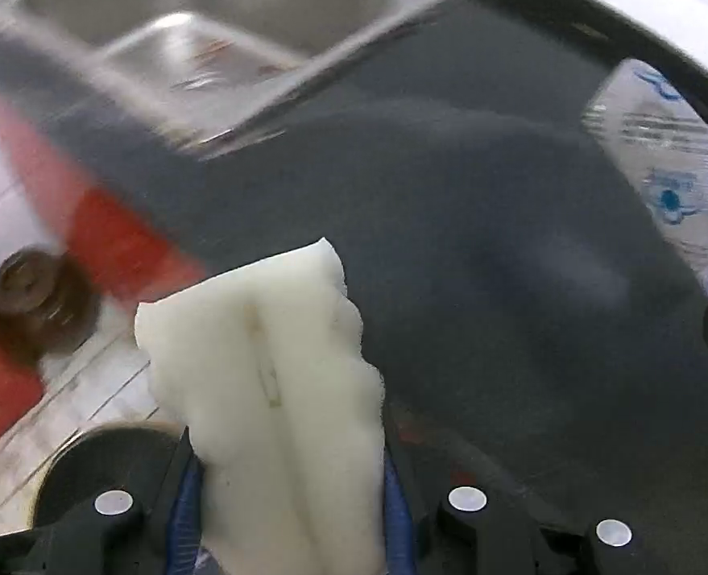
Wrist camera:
What's the depth to the steel sink located at <201, 30>? No need to be exact.
About 669mm.
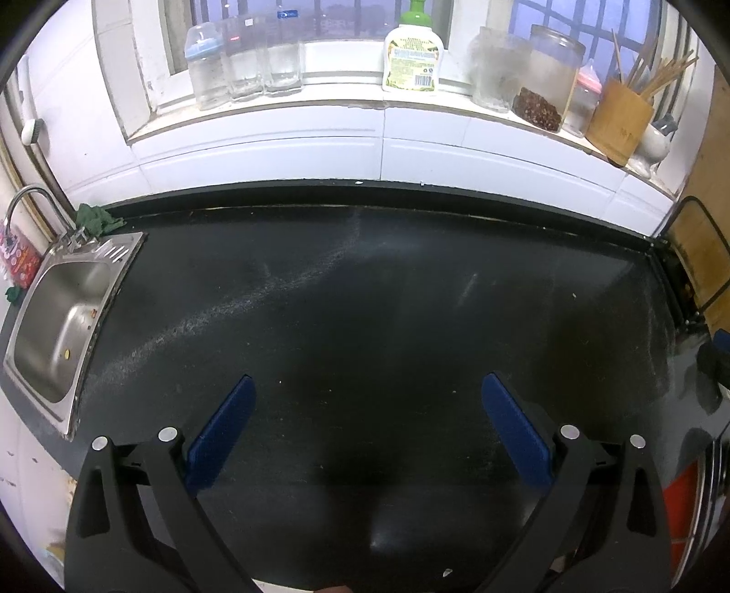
What's the depth to the spot at pixel <267, 170>? No need to be exact.
About 391mm.
